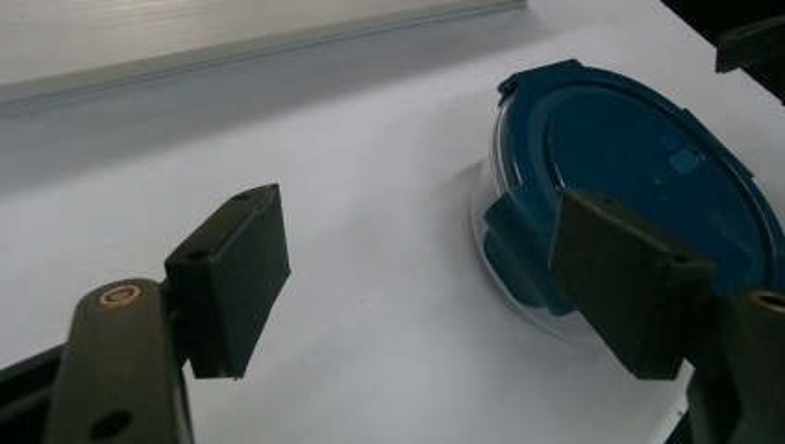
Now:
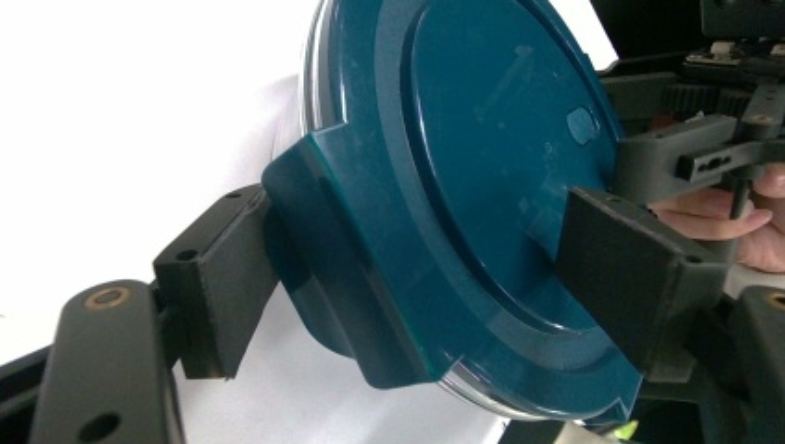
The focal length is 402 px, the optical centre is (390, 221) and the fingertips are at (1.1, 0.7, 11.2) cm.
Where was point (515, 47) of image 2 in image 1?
[619, 121]
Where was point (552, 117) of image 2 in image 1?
[656, 160]
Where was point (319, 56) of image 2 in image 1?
[500, 150]
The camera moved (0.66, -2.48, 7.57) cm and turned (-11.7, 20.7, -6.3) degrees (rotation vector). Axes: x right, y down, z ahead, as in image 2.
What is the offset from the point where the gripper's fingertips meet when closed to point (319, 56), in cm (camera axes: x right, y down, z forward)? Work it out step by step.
Match in image 1: (500, 150)
Lens distortion: small
Corrected for the turn = (500, 150) rotated by (11.7, -20.7, 6.3) degrees = (366, 70)
Parallax in x = 366 - 319 = 47 px
Pixels from centre = 366 - 390 = -24 px
Depth = (focal length * move right - pixels from centre * move ahead) / parallax = (402 * 0.66 - (-24) * 7.57) / 47 = (265.32 - (-181.68)) / 47 = 447 / 47 = 9.5 cm
Right of the camera = (x - centre x) * depth / focal length = (319 - 390) * 9.5 / 402 = -1.7 cm
Down from the camera = (y - centre y) * depth / focal length = (56 - 221) * 9.5 / 402 = -3.9 cm
From the fingertips = (right, down, depth) - fingertips = (-1.7, -3.9, 9.5) - (1.1, 0.7, 11.2) = (-2.8, -4.6, -1.7) cm
Would the fingertips close on that exact spot? no
